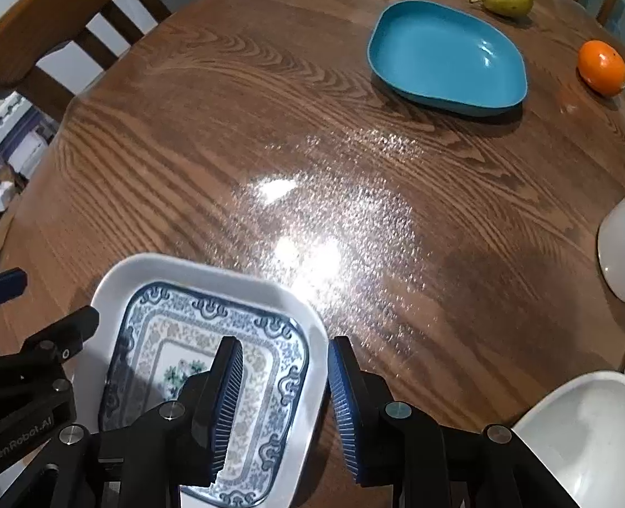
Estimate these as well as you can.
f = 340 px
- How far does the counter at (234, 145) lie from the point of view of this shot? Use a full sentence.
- The image puts the counter at (234, 145) at a depth of 23.8 cm.
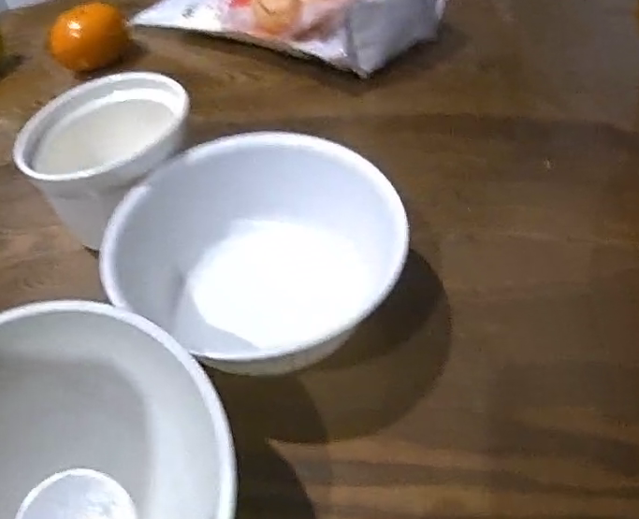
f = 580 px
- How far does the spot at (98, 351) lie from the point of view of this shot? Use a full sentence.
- The image puts the spot at (98, 351) at a depth of 19.0 cm.
